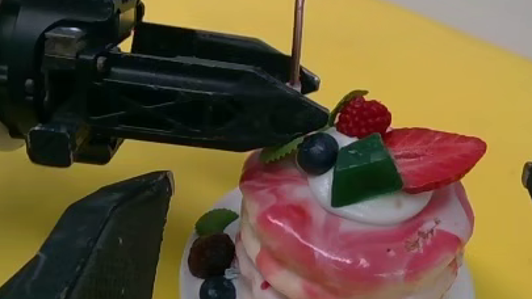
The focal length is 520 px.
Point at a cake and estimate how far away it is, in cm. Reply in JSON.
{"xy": [355, 231], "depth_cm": 16.3}
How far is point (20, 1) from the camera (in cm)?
16.2
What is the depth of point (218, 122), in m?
0.165
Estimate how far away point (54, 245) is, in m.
0.069
